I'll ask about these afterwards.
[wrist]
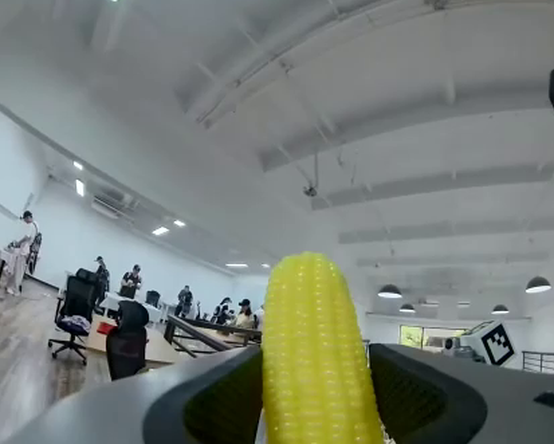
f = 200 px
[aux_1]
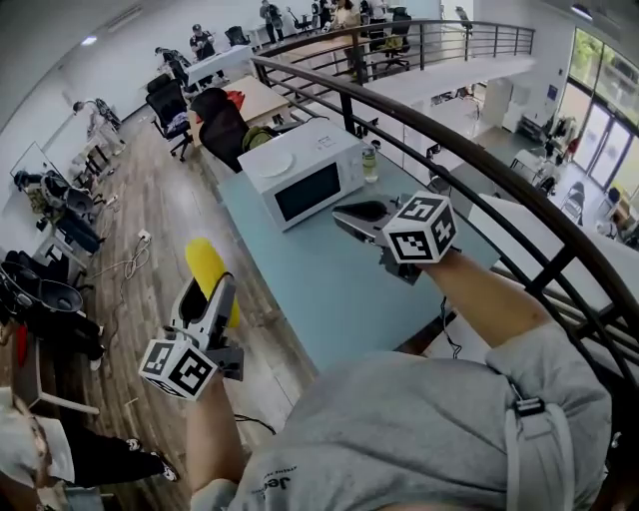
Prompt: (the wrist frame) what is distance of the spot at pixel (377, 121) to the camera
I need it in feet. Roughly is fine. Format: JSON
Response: {"value_ft": 7}

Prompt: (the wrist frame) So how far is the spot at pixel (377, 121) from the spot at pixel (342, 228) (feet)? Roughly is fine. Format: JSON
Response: {"value_ft": 10}

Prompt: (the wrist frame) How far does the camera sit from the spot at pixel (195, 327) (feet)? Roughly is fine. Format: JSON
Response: {"value_ft": 6}

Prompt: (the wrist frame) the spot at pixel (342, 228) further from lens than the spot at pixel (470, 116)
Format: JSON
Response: {"value": true}

